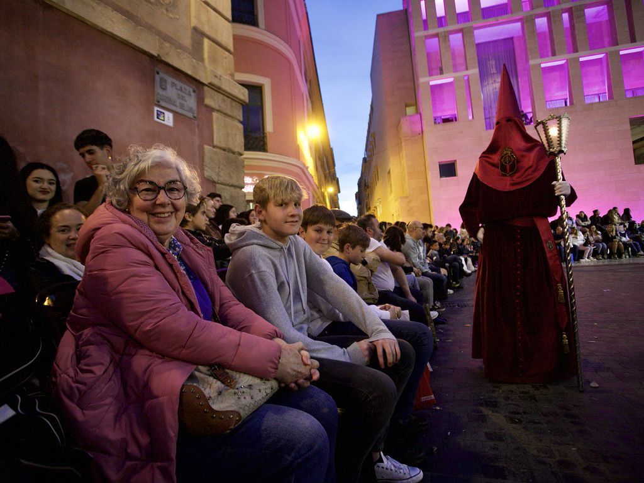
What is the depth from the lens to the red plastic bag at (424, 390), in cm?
272.5
